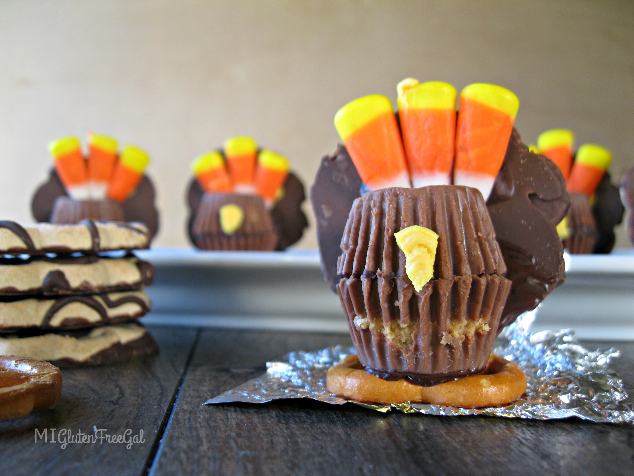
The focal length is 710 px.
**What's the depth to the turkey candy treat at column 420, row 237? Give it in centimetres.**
11.9 cm

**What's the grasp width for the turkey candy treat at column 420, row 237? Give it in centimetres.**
4.2 cm

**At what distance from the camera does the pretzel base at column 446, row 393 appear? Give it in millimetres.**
123 mm

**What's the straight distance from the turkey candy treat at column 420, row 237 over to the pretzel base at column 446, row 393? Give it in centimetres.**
2.8 cm

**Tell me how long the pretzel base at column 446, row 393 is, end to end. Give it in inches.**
1.4 in

